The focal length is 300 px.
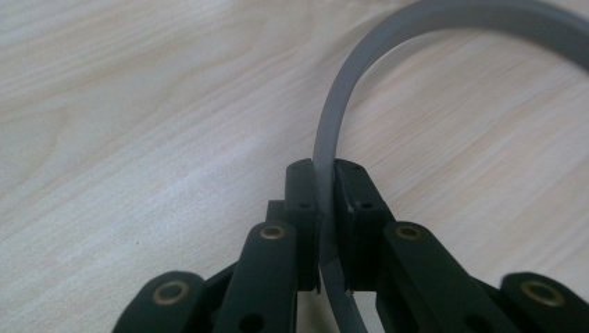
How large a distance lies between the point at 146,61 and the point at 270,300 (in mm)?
125

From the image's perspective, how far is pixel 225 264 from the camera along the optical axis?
11.7 centimetres

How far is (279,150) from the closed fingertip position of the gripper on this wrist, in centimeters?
2.8

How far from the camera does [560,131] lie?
154 millimetres

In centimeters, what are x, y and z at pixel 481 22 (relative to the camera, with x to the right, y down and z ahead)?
(10.2, -7.9, 16.3)

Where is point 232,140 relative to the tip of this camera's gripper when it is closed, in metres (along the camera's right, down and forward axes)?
(-0.036, -0.019, 0.017)

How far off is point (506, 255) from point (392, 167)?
0.063 meters

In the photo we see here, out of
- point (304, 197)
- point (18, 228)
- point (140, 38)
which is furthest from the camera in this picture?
point (140, 38)

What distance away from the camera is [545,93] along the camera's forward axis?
16.0cm

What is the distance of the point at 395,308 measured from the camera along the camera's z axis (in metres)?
0.068

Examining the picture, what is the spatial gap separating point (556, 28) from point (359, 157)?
0.442ft

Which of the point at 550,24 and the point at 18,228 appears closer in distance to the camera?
the point at 18,228

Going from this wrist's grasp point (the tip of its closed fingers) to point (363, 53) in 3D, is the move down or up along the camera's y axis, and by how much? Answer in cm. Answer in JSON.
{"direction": "up", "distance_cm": 5.3}

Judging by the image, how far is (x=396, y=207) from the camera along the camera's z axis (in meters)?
0.132

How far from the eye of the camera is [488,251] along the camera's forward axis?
13.2 cm

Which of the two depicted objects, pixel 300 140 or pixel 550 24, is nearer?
pixel 300 140

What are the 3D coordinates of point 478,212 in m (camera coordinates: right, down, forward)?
(0.083, 0.021, 0.136)

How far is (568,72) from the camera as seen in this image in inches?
6.52

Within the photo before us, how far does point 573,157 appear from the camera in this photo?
151 millimetres

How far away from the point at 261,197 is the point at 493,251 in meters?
0.105

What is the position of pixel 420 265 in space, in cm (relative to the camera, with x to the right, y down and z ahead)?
(2.5, 2.0, 6.0)

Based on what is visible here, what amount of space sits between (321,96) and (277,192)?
50mm

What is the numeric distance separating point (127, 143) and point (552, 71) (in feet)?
0.718

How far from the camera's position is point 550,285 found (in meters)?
0.057

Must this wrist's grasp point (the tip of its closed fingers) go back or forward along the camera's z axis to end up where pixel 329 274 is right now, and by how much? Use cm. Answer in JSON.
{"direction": "back", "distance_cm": 2.3}

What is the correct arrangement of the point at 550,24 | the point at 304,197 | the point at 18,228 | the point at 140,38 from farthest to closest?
the point at 550,24 → the point at 140,38 → the point at 18,228 → the point at 304,197

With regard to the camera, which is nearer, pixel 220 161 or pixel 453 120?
pixel 220 161
